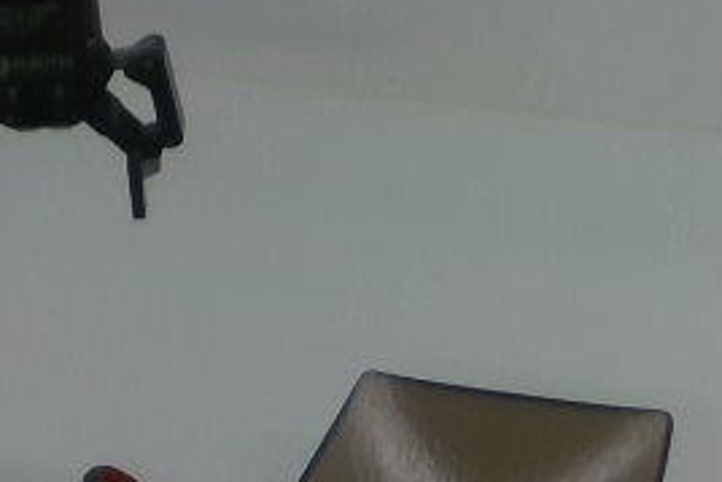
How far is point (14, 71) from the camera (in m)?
0.89
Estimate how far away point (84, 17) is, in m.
0.87
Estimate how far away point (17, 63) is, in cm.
88.8
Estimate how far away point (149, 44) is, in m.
0.90
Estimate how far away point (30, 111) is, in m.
0.90
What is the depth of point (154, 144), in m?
0.92
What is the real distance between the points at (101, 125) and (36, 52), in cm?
6.2
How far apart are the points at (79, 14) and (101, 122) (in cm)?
6.5
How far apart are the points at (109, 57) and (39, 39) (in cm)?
5.1
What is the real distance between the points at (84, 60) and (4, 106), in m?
0.05
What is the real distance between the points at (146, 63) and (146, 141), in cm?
5.0
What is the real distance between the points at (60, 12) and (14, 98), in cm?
6.2
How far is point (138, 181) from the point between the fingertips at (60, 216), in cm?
5.5
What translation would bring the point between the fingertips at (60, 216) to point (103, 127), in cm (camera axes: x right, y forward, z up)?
3.1, -4.2, 5.0
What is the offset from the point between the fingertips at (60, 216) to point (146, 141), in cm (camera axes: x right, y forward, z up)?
5.3, -2.6, 4.3
